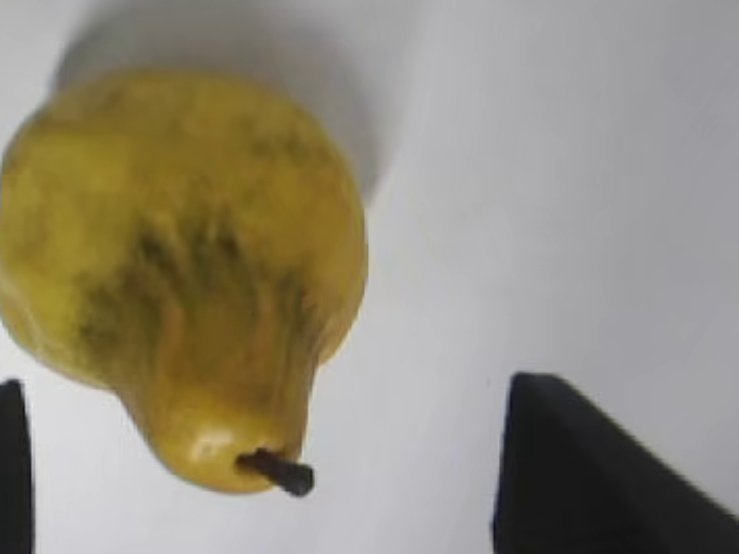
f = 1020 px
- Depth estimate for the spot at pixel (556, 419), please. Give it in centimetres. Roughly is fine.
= 11
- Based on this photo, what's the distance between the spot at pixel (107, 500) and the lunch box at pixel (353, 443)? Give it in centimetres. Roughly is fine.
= not visible
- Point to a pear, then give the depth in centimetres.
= (173, 263), 17 cm
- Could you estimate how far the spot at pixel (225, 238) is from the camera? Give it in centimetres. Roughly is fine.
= 17
